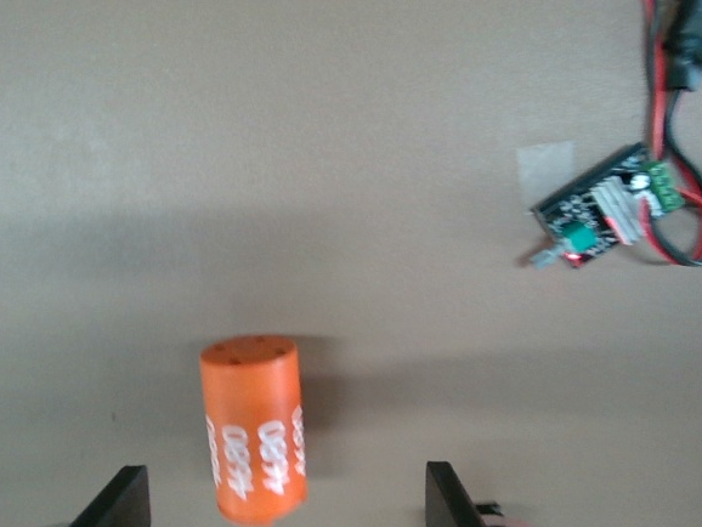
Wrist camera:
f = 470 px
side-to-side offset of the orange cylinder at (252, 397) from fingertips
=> 1.9 cm left.
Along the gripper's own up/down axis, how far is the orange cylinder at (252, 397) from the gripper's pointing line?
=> 1.4 cm up.
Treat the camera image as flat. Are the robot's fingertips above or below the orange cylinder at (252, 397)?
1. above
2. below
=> 2
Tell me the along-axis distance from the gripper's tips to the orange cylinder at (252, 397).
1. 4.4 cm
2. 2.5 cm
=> 1
